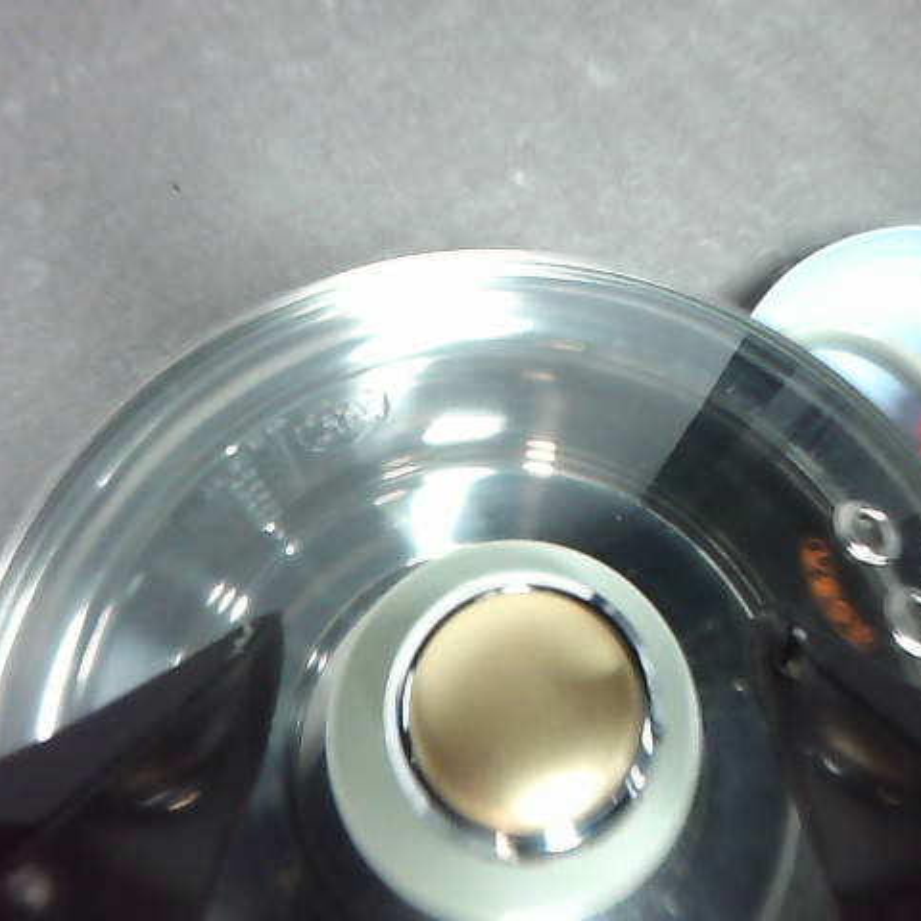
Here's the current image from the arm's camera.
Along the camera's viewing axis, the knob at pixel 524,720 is 5 inches out.
